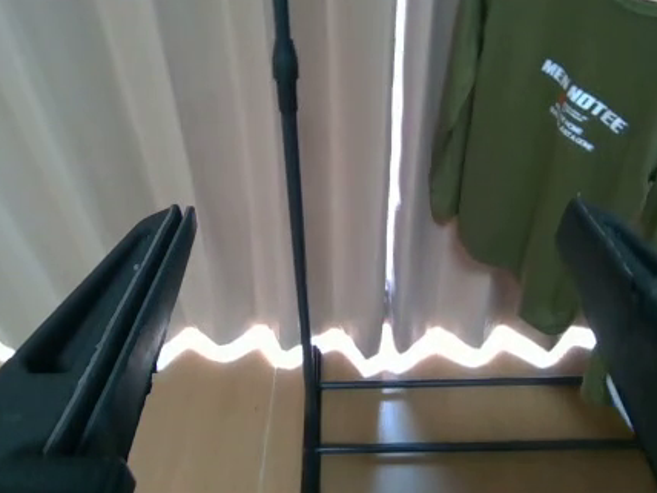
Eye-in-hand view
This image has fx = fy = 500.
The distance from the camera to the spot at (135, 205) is 104.6 cm.
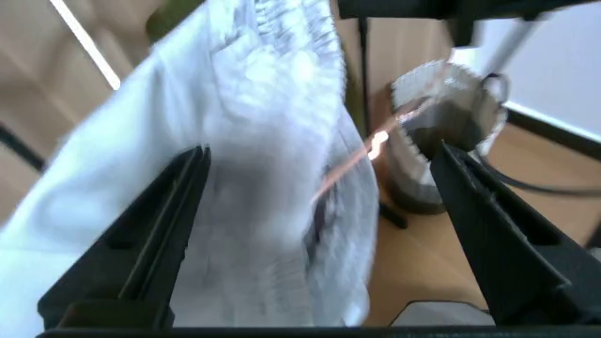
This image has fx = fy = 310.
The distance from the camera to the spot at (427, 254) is 117.3 cm.
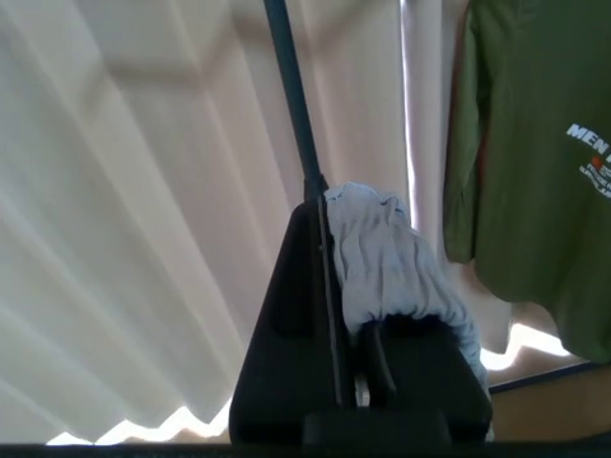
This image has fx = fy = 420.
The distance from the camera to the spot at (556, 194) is 61.4 cm.
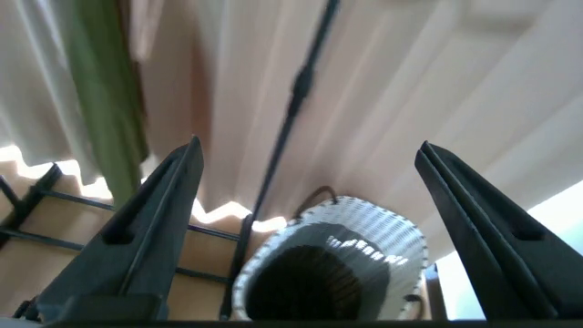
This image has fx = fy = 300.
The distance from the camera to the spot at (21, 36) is 67.2 cm.
